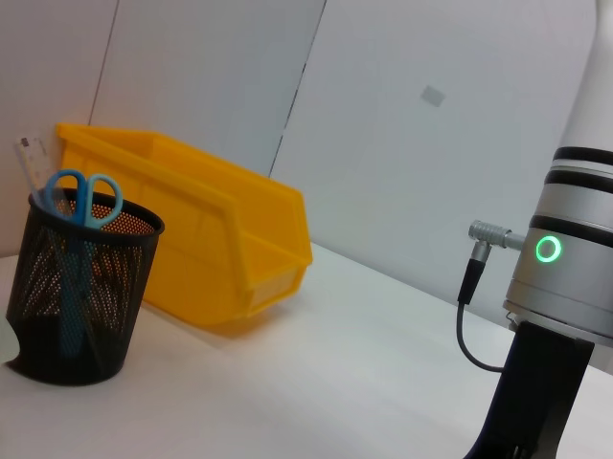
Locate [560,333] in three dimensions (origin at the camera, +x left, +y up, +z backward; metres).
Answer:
(-0.123, -0.048, -0.279)

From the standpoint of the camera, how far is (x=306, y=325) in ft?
1.907

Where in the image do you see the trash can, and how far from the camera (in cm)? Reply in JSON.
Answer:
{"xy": [206, 240], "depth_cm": 46.9}

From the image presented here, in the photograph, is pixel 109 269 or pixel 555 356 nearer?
pixel 555 356

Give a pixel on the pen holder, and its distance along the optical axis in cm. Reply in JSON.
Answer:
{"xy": [81, 288], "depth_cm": 35.5}

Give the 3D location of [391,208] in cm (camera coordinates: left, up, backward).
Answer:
(-13.4, 3.4, -85.8)

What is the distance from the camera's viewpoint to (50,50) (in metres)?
0.471

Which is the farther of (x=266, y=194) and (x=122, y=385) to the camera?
(x=266, y=194)

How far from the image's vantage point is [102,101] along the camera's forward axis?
1.787 feet

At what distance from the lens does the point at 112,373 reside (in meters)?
0.392

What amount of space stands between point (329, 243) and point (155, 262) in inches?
17.07

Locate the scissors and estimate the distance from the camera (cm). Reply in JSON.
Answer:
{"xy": [81, 205], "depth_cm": 38.9}

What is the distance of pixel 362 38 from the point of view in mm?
838

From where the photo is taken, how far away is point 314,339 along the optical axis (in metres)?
0.555

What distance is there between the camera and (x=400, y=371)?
0.551 metres

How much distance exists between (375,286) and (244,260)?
36.1 cm

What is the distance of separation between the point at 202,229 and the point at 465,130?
477mm

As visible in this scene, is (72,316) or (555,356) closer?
(555,356)

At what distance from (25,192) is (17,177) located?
0.72 inches

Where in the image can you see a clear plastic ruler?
(34, 158)

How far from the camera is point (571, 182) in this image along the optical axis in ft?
0.925
